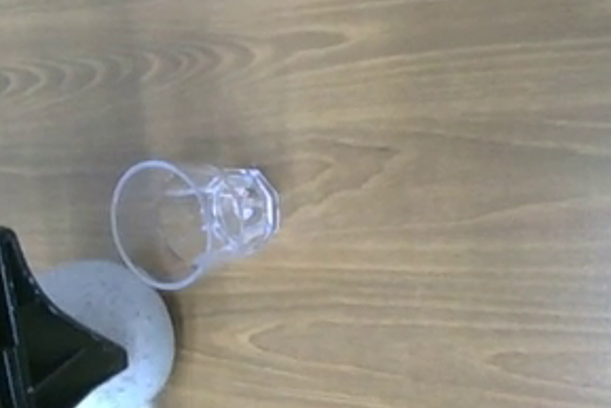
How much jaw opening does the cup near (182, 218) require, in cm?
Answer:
Roughly 6.9 cm
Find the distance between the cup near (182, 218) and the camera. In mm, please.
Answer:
Roughly 489 mm
